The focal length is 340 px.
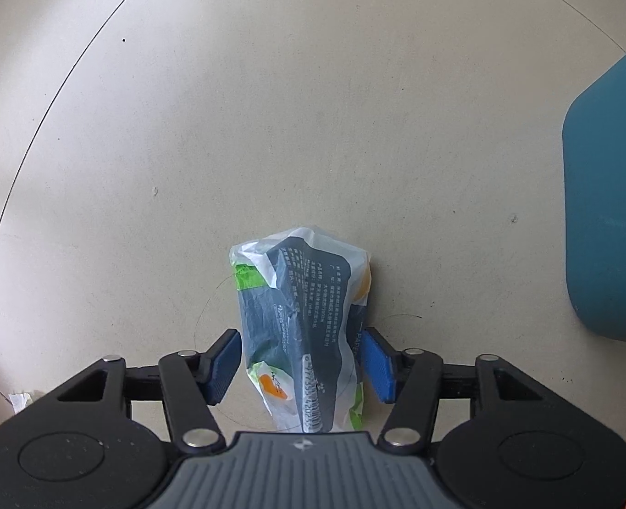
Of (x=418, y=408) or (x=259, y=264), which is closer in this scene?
(x=418, y=408)

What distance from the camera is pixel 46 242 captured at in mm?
201

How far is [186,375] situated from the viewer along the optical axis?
0.281 ft

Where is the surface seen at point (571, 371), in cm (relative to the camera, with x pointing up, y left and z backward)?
(-9.4, -20.9, -20.5)

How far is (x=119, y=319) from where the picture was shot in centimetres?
19.8

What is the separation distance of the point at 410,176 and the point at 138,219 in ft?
0.59

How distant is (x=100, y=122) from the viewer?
20.9 centimetres

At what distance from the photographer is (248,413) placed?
19.6cm

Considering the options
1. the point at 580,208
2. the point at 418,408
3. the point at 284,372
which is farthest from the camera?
the point at 580,208

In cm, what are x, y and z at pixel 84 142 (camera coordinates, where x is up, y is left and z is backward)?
(8.5, 17.2, -20.7)

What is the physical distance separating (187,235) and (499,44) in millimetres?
297

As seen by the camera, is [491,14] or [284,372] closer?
[284,372]

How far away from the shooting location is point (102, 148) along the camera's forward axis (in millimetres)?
207

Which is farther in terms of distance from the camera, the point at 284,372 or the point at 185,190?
the point at 185,190

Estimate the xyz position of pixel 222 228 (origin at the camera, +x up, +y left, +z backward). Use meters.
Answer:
(0.016, 0.056, -0.205)

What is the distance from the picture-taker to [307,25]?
21.9 centimetres

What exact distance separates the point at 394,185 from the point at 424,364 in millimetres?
140

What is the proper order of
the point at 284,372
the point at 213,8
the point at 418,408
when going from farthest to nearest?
1. the point at 213,8
2. the point at 284,372
3. the point at 418,408

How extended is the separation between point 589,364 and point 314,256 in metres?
0.26

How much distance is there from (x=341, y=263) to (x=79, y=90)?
0.843 feet

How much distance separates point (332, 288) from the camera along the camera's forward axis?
0.448 feet

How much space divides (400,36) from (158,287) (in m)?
0.25

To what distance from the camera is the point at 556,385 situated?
8.01 inches
